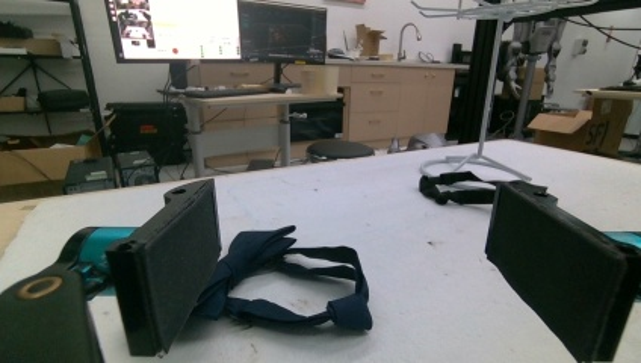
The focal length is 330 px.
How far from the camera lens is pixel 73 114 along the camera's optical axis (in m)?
2.442

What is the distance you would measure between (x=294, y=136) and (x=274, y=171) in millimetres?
2436

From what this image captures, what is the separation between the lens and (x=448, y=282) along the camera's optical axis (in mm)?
221

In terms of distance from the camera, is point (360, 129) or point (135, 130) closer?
point (135, 130)

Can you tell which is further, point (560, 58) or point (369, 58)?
point (560, 58)

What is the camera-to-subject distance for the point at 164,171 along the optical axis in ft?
7.978

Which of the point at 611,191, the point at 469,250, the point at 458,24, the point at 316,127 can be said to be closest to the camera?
the point at 469,250

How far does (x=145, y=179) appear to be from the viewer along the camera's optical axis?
4.965 ft

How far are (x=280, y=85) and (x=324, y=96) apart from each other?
303 millimetres

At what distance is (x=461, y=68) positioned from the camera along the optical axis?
11.269 ft

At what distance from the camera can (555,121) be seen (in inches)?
79.23

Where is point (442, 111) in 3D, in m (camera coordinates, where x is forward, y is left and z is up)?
(3.472, -1.285, 0.745)

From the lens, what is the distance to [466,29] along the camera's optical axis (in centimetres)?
355.2

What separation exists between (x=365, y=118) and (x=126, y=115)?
1983 mm

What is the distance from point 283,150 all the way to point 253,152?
0.599 m

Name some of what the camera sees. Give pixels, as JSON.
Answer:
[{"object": "black bow tie", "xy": [460, 188]}, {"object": "dark navy bow tie", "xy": [292, 282]}]

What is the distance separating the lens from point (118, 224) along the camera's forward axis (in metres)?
0.293

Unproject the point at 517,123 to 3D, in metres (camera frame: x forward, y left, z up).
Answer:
(3.308, -1.996, 0.591)
